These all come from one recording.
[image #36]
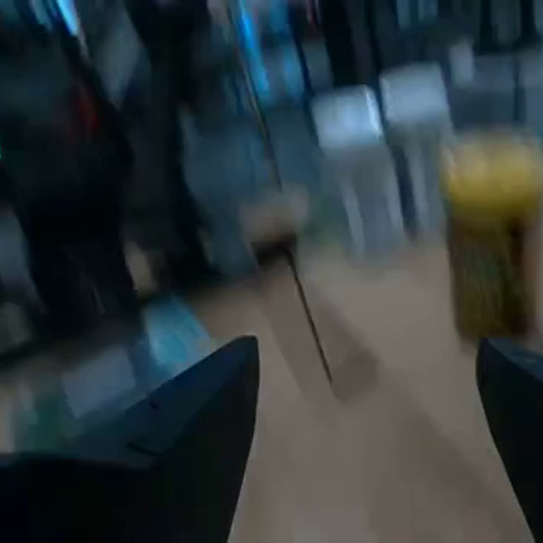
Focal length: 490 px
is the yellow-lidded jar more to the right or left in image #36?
Right.
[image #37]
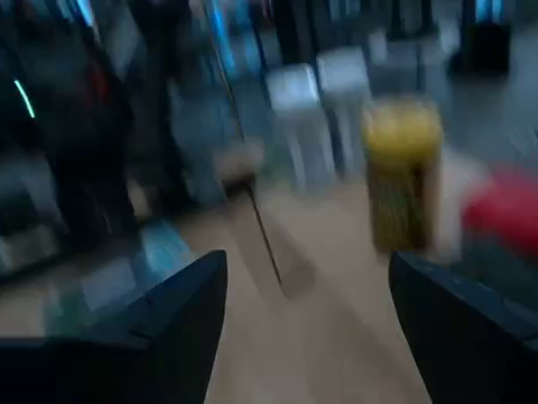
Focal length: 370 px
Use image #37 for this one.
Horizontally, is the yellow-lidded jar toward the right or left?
Right.
